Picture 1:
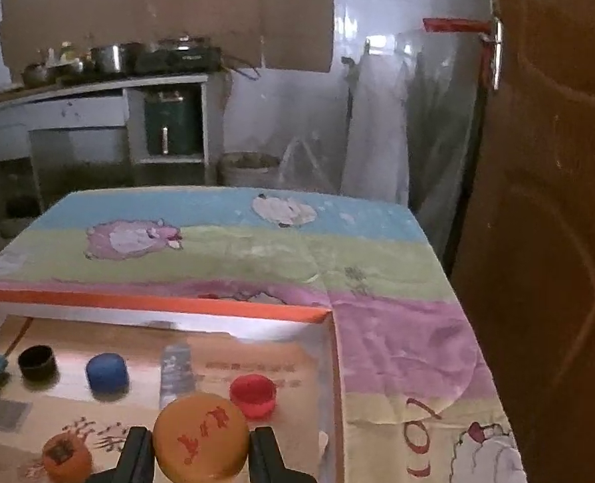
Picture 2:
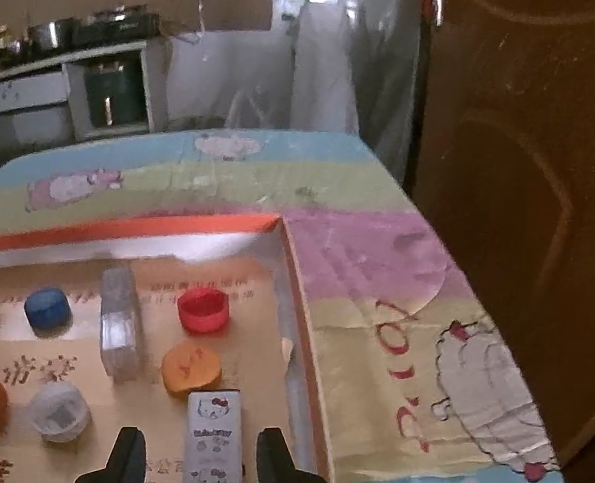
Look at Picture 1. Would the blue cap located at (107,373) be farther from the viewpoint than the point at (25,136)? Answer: no
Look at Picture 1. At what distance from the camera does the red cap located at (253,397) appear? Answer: 24.3 cm
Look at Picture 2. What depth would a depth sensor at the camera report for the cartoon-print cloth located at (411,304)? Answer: 27.5 cm
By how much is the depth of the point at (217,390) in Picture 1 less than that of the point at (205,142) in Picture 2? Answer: 26.9 cm
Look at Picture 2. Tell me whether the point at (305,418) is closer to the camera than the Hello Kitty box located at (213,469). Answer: no
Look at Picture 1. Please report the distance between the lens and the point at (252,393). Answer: 24.7 cm
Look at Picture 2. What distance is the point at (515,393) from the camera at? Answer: 21.5 cm
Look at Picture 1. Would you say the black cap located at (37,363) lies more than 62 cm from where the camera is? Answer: no
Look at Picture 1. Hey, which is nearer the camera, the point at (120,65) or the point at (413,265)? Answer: the point at (413,265)
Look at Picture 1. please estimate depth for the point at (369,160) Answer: 140.2 cm
